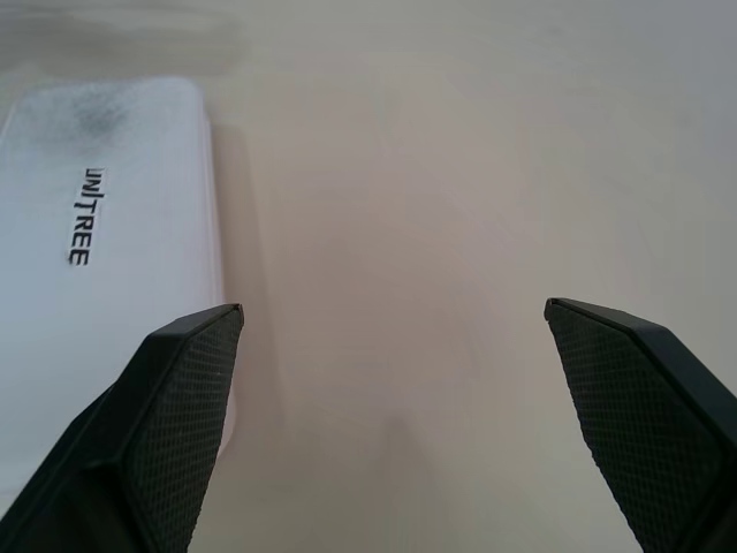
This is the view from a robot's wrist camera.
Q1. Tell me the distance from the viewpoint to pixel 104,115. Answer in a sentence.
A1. It's about 0.185 m away.

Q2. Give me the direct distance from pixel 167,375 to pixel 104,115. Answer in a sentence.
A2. It comes to 0.164 m.

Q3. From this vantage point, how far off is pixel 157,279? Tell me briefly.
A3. 0.144 m.

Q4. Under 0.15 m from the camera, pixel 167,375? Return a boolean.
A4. true

